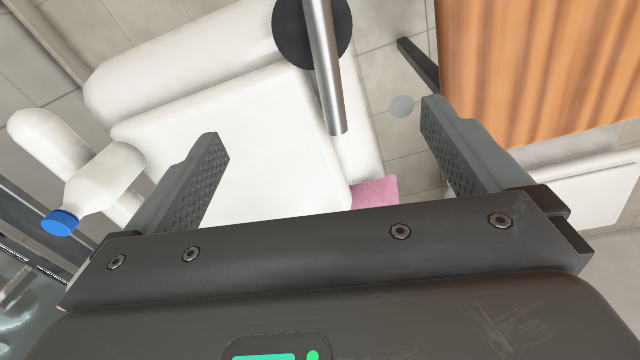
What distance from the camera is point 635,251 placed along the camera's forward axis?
1741 mm

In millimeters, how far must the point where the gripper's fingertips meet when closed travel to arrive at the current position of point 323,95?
222

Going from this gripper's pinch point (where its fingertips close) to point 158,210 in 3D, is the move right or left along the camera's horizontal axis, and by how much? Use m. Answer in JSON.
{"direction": "left", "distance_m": 0.061}

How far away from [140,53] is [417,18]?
41.23 inches

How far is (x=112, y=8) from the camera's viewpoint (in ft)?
3.521

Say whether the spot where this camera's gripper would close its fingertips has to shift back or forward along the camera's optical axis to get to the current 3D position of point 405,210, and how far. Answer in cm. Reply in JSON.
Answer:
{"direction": "back", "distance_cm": 8.6}

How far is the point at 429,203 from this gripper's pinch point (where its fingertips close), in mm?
96

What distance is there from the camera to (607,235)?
6.117ft

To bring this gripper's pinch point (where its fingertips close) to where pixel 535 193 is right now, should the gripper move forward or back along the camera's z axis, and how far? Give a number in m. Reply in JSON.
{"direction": "back", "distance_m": 0.076}

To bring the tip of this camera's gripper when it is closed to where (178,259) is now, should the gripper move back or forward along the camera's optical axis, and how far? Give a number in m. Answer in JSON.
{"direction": "back", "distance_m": 0.085}

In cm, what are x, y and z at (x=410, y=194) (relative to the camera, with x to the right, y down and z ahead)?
(56.7, 9.1, 168.2)

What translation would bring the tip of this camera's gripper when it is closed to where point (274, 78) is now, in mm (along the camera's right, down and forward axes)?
(-60, -110, 215)

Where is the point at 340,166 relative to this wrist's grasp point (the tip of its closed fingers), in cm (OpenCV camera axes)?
(3.8, 0.4, 32.3)

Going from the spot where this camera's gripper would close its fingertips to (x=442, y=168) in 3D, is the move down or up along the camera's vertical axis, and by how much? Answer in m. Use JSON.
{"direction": "down", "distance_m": 0.023}

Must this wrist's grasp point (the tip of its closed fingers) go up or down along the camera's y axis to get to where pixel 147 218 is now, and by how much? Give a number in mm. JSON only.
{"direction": "down", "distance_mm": 42}

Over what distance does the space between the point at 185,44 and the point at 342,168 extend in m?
0.310

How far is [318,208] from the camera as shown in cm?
52.0

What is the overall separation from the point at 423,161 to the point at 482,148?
5.001 ft

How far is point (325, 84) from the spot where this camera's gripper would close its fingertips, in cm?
21.5

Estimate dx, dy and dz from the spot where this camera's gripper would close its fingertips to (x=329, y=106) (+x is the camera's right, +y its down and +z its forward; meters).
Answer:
(0.014, -0.071, 0.212)
